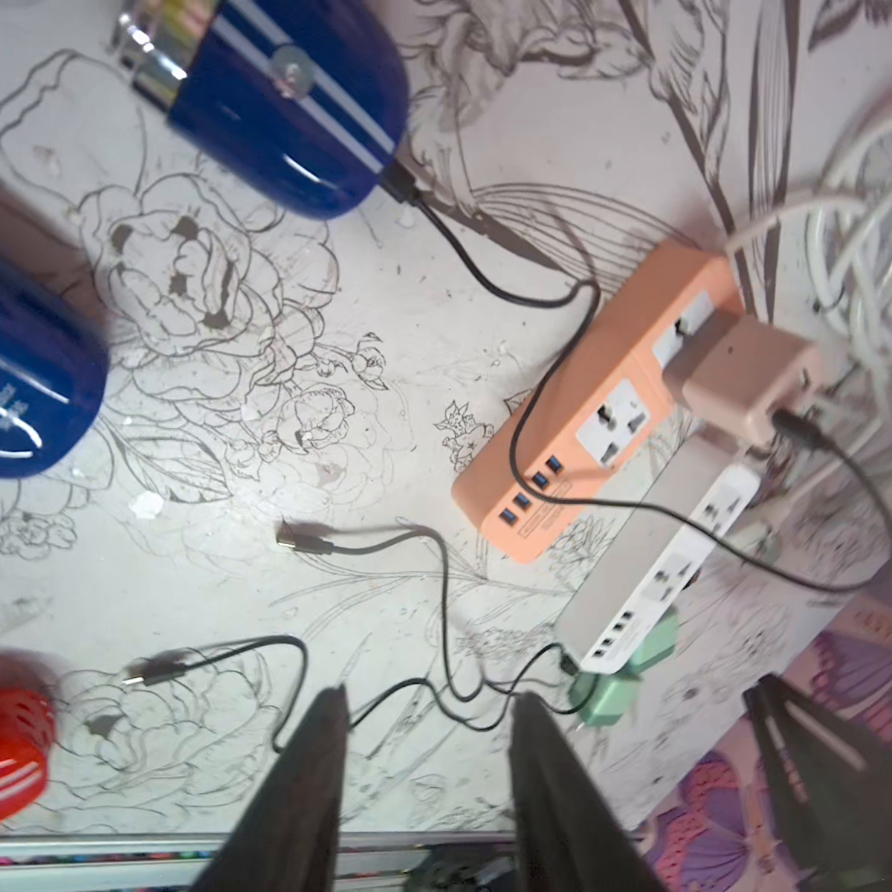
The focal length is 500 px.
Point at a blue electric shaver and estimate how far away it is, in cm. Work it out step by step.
Location: (273, 79)
Edge pixels: (159, 109), (406, 109)
Apparent size = 406 - 159 = 247 px
Physical size ~ 6.6 cm
Depth = focal length * physical size / apparent size = 500 * 6.6 / 247 = 13.4 cm
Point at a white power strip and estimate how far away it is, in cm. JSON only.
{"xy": [655, 555], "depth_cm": 31.1}
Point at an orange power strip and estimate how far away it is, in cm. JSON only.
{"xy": [606, 401], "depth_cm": 22.8}
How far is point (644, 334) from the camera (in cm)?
22.2
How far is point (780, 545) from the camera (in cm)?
44.5
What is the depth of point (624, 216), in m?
0.227
